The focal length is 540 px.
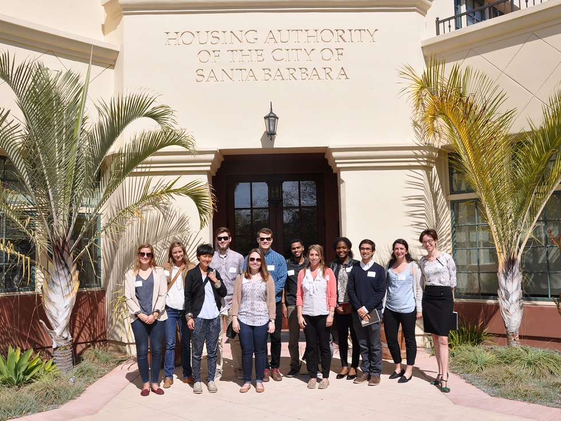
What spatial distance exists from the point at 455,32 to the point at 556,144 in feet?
8.24

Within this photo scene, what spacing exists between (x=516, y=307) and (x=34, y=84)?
6.24 m

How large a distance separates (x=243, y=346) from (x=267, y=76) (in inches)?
167

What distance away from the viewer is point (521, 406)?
5102mm

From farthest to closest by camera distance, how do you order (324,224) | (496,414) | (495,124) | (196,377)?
(324,224) > (495,124) > (196,377) > (496,414)

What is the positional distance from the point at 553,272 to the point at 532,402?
272 cm

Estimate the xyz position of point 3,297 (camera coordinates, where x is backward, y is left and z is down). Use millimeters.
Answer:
(-7284, 3692, 1163)

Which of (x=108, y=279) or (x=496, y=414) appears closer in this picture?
(x=496, y=414)

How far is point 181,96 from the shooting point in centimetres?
816

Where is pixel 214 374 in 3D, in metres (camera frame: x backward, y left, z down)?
(-5.91, 0.72, 1.78)

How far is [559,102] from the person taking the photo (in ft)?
22.8

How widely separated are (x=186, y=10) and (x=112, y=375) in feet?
17.5

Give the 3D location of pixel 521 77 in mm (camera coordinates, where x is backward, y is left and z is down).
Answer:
(-7531, -3370, -1853)

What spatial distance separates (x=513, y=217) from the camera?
6.73 meters

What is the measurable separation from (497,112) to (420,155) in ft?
3.98

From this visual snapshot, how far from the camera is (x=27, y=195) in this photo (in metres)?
7.18

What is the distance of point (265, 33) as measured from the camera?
8.25 m

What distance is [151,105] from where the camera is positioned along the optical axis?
8.22 meters

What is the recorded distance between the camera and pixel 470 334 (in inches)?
282

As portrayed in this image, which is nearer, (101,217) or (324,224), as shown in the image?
(101,217)

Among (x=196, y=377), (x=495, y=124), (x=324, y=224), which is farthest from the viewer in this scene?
(x=324, y=224)

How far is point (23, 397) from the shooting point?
5.46 meters

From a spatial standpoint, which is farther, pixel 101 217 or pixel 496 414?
pixel 101 217
